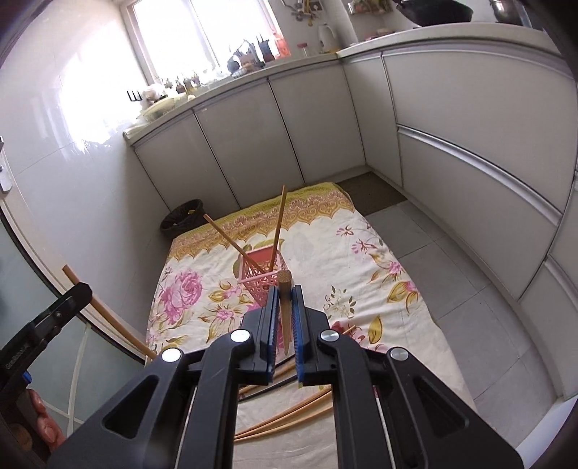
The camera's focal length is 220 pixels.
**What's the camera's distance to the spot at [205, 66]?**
Around 1234 mm

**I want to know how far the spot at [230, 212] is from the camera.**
Around 1290 mm

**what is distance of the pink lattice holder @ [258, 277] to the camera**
Around 362 mm

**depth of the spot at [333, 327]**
Around 345 mm

